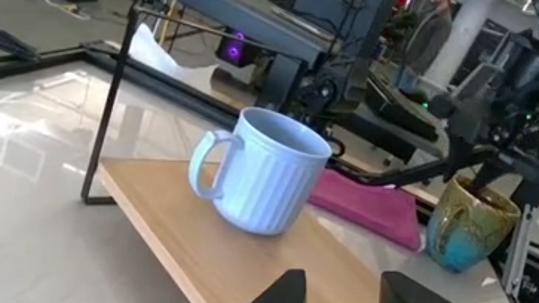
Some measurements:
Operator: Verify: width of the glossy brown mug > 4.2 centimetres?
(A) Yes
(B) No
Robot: (A) Yes
